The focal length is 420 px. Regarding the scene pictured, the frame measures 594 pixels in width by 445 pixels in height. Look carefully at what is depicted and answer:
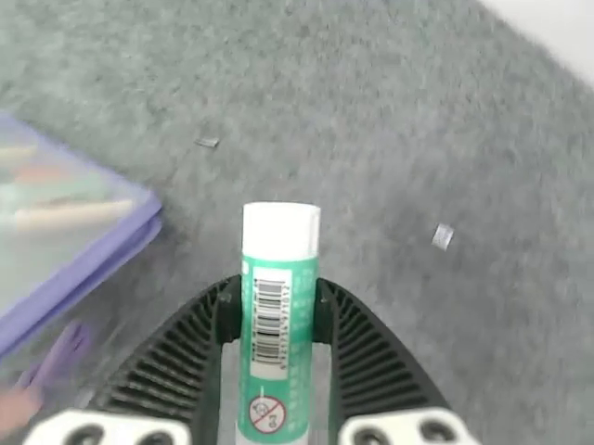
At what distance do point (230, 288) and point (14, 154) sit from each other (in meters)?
0.255

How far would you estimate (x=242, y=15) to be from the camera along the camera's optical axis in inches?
12.61

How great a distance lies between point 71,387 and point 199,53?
0.829ft

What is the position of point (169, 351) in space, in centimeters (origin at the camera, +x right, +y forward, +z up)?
(-2.9, 9.8, -3.1)

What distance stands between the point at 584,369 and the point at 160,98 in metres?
0.379

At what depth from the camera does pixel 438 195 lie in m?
0.322

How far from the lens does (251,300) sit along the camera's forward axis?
121 mm

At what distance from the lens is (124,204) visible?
0.298 m

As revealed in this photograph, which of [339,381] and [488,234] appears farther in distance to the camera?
[488,234]

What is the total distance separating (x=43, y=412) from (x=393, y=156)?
0.305 metres

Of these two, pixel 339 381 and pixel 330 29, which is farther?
pixel 330 29

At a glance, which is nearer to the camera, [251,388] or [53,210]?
[251,388]

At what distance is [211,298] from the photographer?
0.401ft

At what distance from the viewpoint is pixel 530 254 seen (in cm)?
32.5

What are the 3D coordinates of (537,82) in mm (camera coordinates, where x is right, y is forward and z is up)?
(198, 340, 111)

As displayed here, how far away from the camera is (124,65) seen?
1.015ft

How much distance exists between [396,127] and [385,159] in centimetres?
2.7

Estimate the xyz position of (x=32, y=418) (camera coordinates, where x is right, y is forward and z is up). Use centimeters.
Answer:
(-17.4, 28.1, -13.4)

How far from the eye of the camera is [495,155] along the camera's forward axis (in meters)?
0.329

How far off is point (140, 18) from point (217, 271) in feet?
0.644

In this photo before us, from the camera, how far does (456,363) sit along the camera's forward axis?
0.311 m
